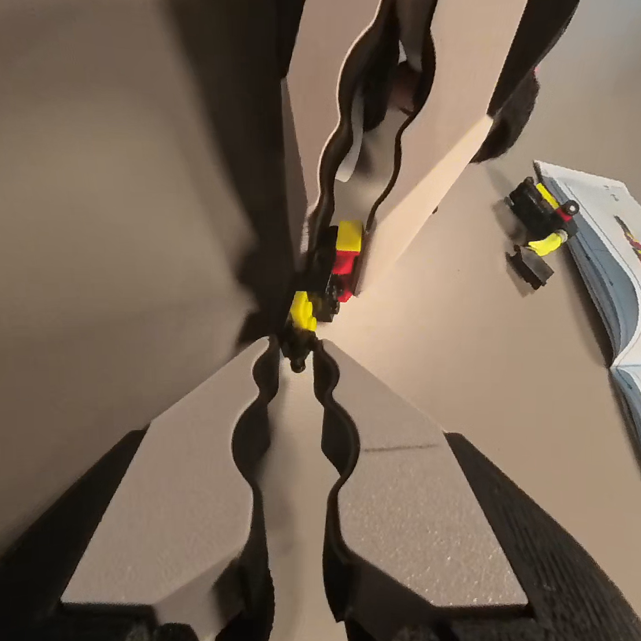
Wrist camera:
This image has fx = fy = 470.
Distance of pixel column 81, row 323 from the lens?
approx. 132 mm
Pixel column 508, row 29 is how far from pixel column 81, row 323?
approx. 150 mm
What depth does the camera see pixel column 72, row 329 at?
approx. 130 mm
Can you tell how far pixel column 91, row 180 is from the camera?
approx. 153 mm
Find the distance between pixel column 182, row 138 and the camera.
approx. 178 mm
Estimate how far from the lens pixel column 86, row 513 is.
approx. 72 mm
